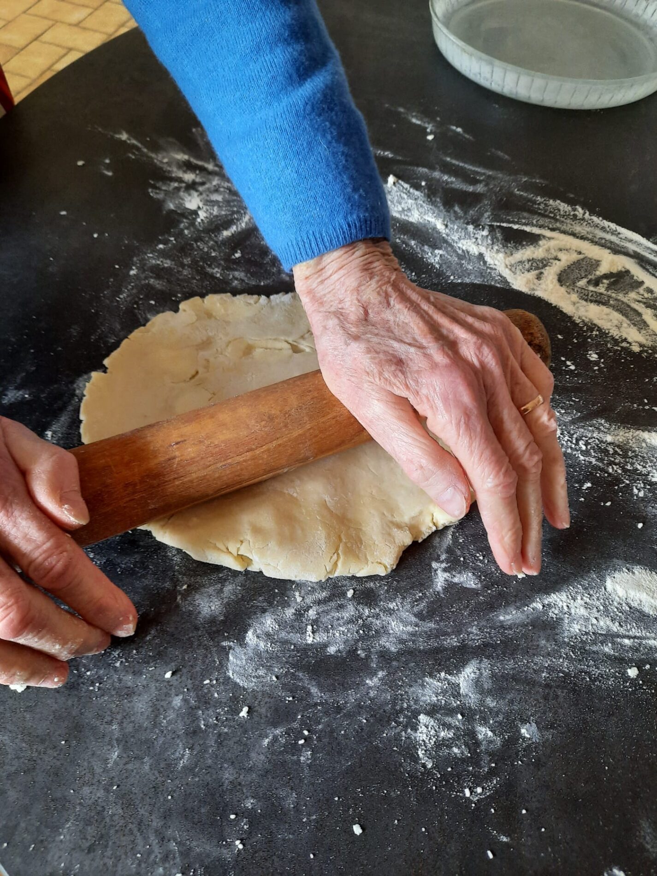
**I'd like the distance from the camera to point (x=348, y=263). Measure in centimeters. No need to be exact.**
54 cm.

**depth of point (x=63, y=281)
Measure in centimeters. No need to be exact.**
67 cm.

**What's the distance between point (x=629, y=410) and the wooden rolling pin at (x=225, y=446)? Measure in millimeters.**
313 mm.

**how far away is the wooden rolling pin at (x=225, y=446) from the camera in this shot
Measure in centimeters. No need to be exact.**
52 cm.

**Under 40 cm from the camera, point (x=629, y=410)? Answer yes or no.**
No.

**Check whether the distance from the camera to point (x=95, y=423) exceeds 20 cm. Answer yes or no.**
Yes.

